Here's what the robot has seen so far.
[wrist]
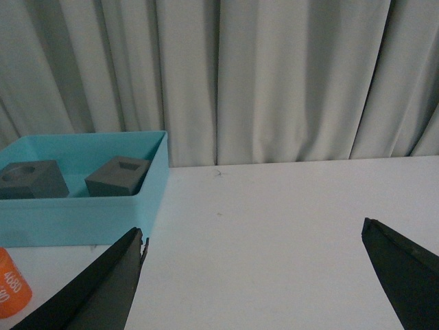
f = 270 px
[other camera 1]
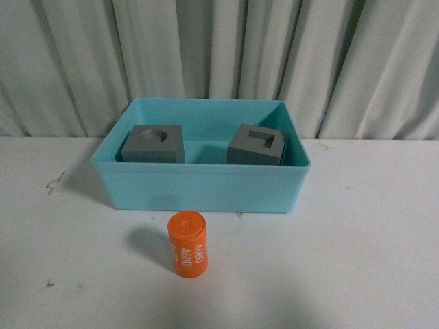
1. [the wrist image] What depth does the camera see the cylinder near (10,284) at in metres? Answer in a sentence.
The camera is separated from the cylinder near (10,284) by 0.333 m.
